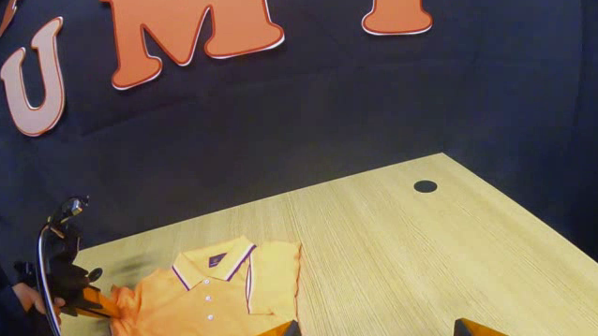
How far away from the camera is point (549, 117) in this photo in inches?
19.58

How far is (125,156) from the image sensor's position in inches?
23.52

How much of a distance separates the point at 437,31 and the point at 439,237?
486mm

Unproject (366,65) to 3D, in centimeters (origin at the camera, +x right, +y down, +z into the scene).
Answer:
(12.8, -24.3, 57.5)

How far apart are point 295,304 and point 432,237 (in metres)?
0.26

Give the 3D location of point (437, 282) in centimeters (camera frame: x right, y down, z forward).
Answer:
(19.1, 18.3, 36.2)

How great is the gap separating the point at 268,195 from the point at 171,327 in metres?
0.42

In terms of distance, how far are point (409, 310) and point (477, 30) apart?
66.8cm

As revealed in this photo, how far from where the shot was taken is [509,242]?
38.1 centimetres

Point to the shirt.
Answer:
(219, 314)

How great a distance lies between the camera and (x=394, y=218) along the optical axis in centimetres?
53.4

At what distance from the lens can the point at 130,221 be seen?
68.5 cm

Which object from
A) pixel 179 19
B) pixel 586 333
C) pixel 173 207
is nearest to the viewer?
pixel 586 333

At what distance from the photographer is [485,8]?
49.9cm

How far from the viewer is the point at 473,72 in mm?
602

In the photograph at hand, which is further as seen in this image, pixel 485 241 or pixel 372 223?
pixel 372 223

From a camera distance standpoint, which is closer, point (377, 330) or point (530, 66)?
point (377, 330)

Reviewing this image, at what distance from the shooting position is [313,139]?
0.66 meters
